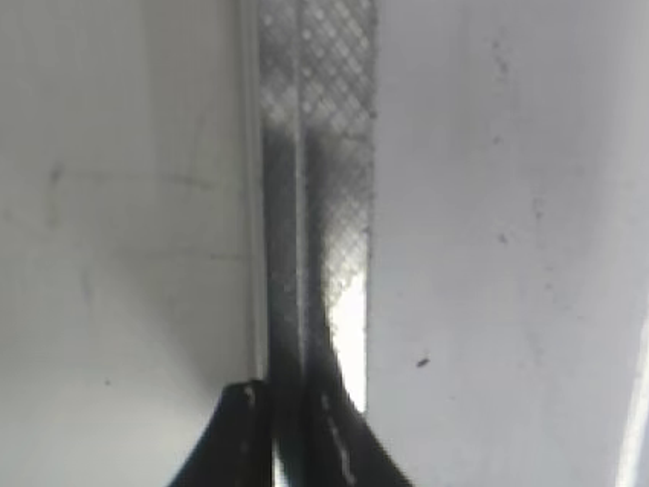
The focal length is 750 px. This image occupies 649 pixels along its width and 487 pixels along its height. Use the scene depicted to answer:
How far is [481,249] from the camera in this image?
0.113 meters

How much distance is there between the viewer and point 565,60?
0.104 m

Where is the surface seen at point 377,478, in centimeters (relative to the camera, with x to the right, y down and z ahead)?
(0.6, 2.8, 9.0)

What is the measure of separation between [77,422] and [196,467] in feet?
0.119

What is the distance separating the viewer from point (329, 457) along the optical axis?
93 mm

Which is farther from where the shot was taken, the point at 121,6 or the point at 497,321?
the point at 497,321

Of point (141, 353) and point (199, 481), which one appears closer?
point (199, 481)

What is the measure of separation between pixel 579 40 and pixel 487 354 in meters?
0.049

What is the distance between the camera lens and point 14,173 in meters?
0.097

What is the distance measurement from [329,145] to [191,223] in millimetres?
22

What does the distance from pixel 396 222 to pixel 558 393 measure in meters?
0.044

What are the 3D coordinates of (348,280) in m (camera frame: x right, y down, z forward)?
(0.004, 0.005, 0.113)

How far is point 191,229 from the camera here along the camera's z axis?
0.343 feet

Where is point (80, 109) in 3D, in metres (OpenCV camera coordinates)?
(-0.031, -0.017, 0.094)

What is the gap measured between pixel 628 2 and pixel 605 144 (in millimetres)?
19

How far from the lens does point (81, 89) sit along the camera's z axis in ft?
0.305

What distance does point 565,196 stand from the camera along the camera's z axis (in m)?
0.113

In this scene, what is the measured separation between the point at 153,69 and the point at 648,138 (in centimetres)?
7.0

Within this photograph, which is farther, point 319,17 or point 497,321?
point 497,321

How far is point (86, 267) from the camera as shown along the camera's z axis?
10.5cm

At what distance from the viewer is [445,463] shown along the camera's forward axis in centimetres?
12.9
